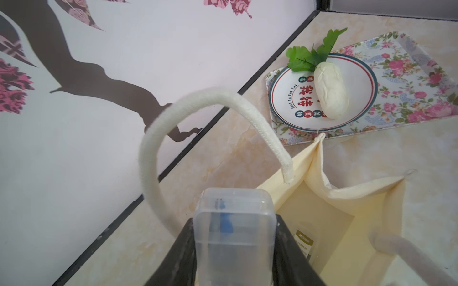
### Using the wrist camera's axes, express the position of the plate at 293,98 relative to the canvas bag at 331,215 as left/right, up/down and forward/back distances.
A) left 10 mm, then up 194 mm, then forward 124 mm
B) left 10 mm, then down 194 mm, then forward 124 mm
A

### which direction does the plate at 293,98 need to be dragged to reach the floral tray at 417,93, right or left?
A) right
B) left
A

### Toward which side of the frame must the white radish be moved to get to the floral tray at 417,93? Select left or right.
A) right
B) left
A

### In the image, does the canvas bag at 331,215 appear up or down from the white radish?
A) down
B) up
A

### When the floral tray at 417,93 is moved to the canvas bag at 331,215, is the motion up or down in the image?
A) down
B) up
A

